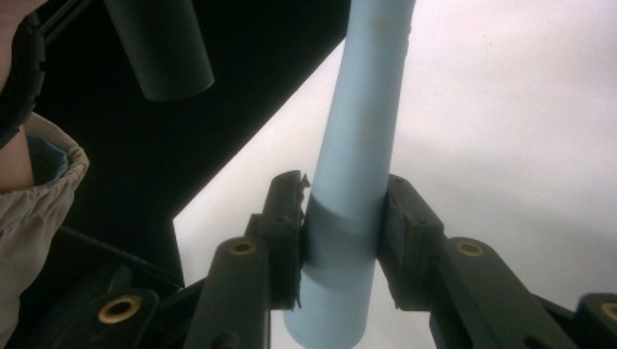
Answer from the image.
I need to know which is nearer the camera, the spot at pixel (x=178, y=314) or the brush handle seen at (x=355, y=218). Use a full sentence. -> Out of the spot at pixel (x=178, y=314) and the brush handle seen at (x=355, y=218), closest to the camera is the spot at pixel (x=178, y=314).
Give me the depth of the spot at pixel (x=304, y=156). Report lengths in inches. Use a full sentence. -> The camera is separated from the spot at pixel (x=304, y=156) by 12.4 inches.
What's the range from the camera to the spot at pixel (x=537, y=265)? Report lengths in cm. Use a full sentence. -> The distance between the lens and the spot at pixel (x=537, y=265) is 13.4 centimetres.
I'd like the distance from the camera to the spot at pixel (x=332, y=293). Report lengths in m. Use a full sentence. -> The camera is separated from the spot at pixel (x=332, y=293) by 0.087 metres.
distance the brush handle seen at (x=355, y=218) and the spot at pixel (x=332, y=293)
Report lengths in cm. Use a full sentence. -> In the real scene, the brush handle seen at (x=355, y=218) and the spot at pixel (x=332, y=293) are separated by 2.2 centimetres, point to point.
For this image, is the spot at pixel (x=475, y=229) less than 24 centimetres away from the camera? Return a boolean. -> True
